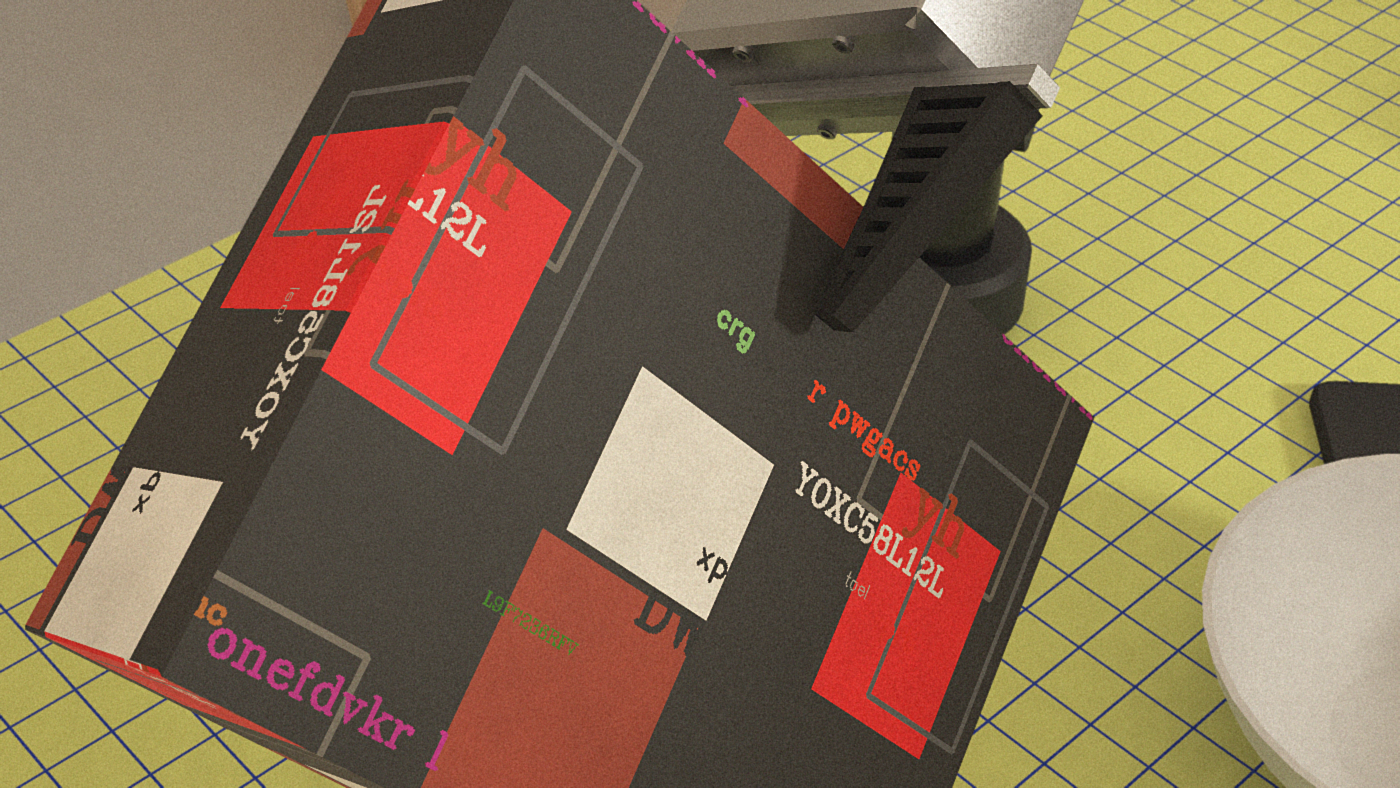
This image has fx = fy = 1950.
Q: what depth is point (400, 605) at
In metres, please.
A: 0.355 m.
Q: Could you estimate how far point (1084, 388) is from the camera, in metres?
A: 0.789 m.
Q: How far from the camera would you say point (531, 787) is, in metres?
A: 0.376 m.
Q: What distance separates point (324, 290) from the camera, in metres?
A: 0.355 m.
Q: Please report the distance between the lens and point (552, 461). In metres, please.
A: 0.376 m.
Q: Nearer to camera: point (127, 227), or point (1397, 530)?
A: Point (1397, 530).
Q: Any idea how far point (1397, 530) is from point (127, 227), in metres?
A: 1.540 m.
